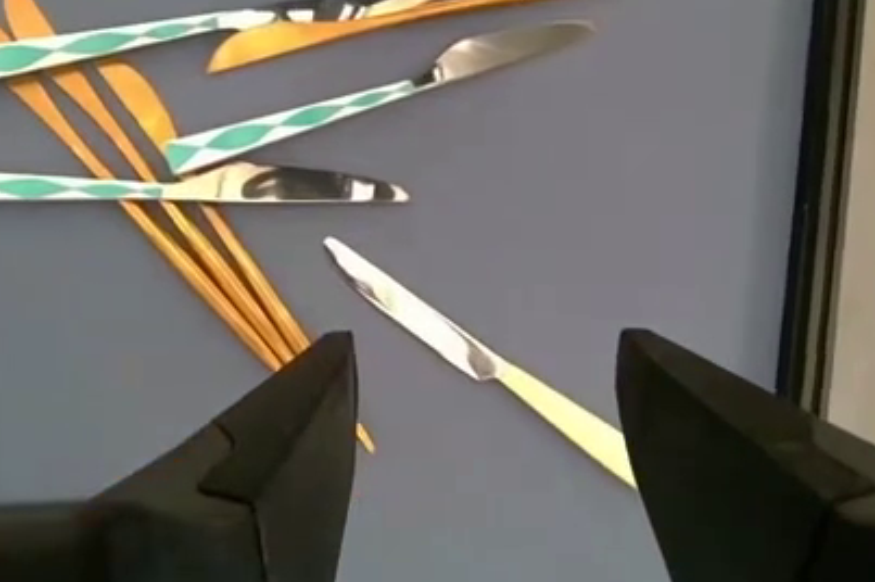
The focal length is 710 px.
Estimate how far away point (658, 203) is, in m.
0.38
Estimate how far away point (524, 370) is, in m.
0.35
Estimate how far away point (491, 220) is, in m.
0.35
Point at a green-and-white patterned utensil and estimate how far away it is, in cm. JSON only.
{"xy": [239, 183], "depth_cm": 31.7}
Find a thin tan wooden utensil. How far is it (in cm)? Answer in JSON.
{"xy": [274, 40], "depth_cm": 32.7}
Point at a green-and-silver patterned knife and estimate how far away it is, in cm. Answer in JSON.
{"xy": [483, 53], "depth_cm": 35.6}
